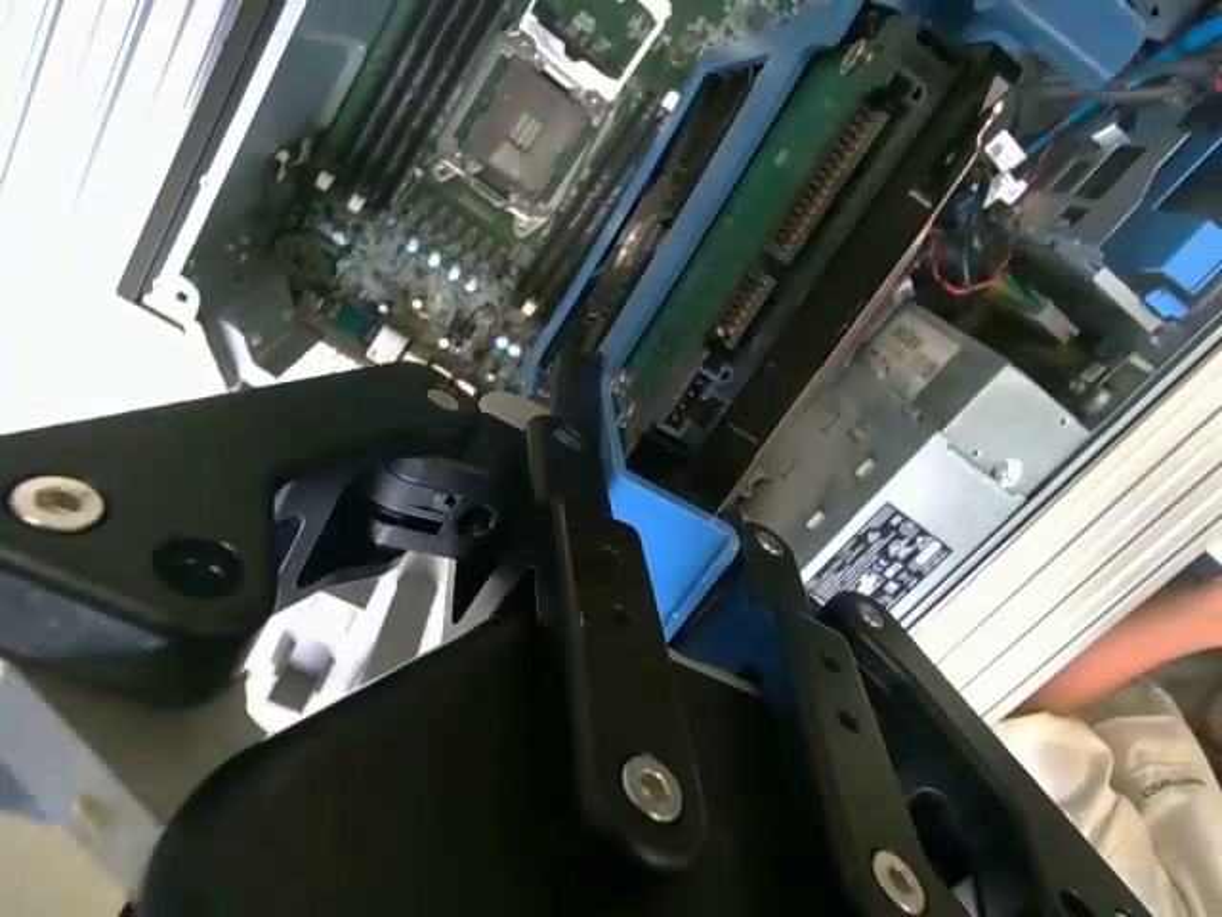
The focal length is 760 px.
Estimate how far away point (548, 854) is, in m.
0.06
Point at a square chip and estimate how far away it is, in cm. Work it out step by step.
Position in the image: (520, 142)
Endpoints: (495, 189), (554, 82)
Size in pixels = sqrt((554 - 495)^2 + (189 - 82)^2) = 122 px
True size ≈ 6.9 cm
Depth = focal length * true size / size in pixels = 760 * 6.9 / 122 = 43.0 cm
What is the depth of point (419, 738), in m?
0.07
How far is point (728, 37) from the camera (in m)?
0.42
